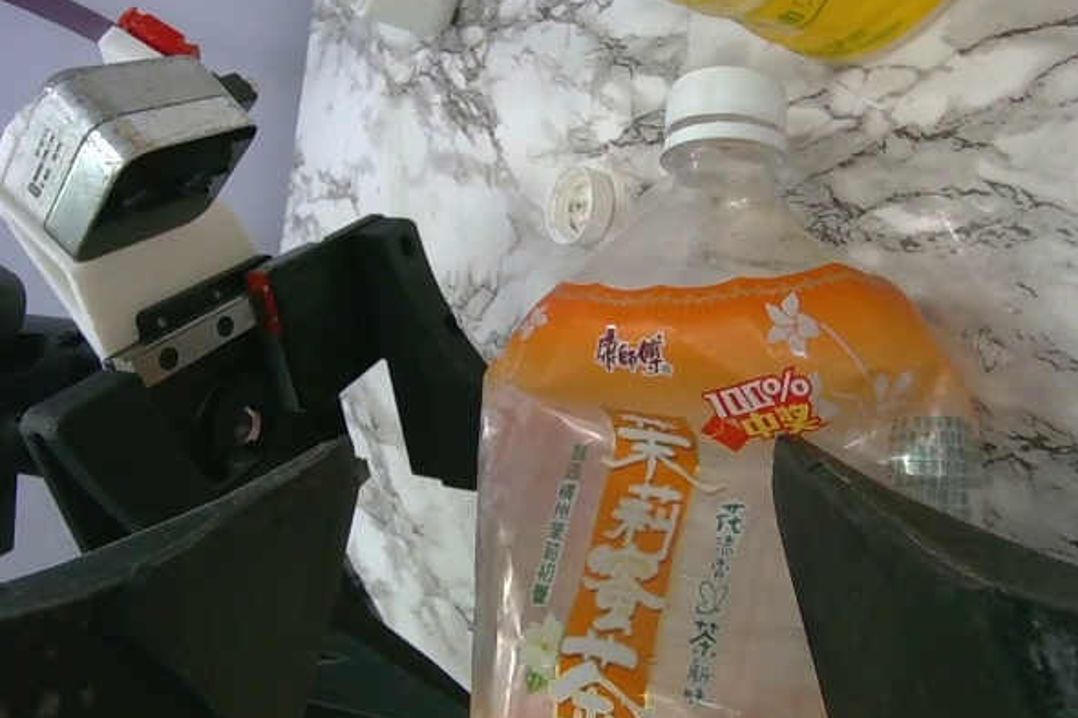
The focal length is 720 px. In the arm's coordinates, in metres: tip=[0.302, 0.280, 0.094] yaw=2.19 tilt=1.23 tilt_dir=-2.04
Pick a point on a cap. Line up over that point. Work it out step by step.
Cap: pixel (720, 101)
Going straight down, the gripper lands at: (628, 455)
Error right in the image ≈ 0.017 m
Error up in the image ≈ 0.080 m
Image right, in the arm's axes = (cos(yaw), sin(yaw)) = (cos(2.19), sin(2.19)) = (-0.580, 0.814)
Image up, in the arm's axes = (-sin(yaw), cos(yaw)) = (-0.814, -0.580)
Move = error right × image right + error up × image up = 0.017 × (-0.580, 0.814) + 0.080 × (-0.814, -0.580) = (-0.075, -0.033) m
Target = tip + move = (0.302, 0.280) + (-0.075, -0.033) = (0.227, 0.247) m
Length of the move = √((-0.075)² + (-0.033)²) = 0.082 m
Already lined up (within 0.02 m)? 0.082 ≥ 0.02, so no
